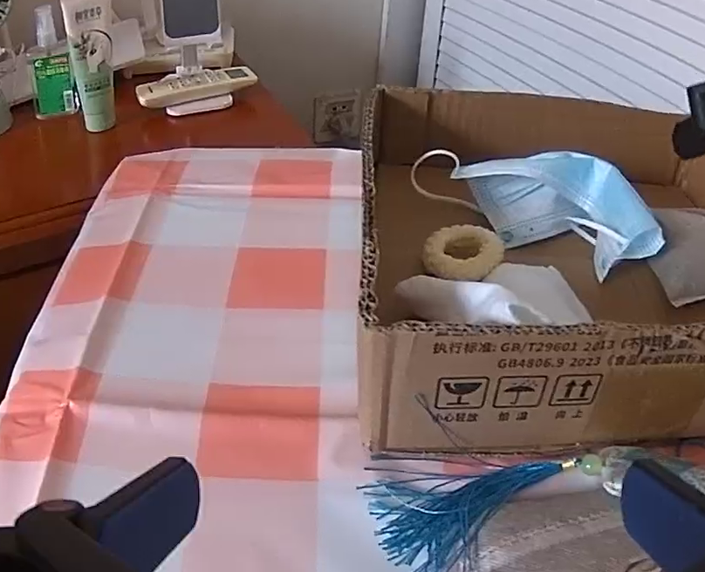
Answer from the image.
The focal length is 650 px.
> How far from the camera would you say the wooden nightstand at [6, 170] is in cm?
59.4 cm.
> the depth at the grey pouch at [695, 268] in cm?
33.6 cm.
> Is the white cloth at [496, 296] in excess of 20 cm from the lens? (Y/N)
Y.
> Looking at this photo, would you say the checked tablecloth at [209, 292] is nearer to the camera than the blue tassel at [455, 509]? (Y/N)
N.
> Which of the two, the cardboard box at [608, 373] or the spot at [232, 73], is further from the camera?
The spot at [232, 73].
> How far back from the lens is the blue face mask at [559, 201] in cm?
38.8 cm.
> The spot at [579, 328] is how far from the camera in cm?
23.5 cm.
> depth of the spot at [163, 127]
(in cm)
66.1 cm.
